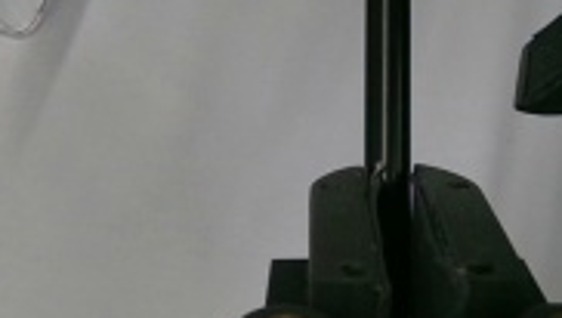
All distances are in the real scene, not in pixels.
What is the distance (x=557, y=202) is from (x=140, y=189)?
0.147 meters

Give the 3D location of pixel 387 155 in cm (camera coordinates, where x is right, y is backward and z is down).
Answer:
(1.5, -9.0, 0.0)

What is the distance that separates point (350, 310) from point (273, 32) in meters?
0.199

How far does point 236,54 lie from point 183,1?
0.034 metres

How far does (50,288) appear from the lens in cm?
24.1

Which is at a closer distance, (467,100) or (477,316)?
(477,316)

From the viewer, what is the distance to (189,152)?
250 mm

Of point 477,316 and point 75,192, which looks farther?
point 75,192

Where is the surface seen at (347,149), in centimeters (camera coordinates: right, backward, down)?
(2.4, -24.0, -0.3)

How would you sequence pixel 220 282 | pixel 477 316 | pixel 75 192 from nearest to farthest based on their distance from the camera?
pixel 477 316 → pixel 220 282 → pixel 75 192

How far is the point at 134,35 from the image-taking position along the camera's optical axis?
272 mm

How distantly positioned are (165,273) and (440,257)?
0.170 m

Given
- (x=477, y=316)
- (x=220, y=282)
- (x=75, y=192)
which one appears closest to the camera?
(x=477, y=316)

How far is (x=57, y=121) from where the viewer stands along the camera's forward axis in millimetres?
265

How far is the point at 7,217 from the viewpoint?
25.4cm

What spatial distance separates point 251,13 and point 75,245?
0.361 feet

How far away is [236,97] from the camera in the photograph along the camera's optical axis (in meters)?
0.255

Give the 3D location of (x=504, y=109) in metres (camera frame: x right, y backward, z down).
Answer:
(0.080, -0.234, -0.017)

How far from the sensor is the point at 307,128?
0.805 feet

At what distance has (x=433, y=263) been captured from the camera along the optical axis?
7.9cm

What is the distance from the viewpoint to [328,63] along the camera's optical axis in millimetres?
253

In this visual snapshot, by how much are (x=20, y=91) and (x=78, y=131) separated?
1.28 inches
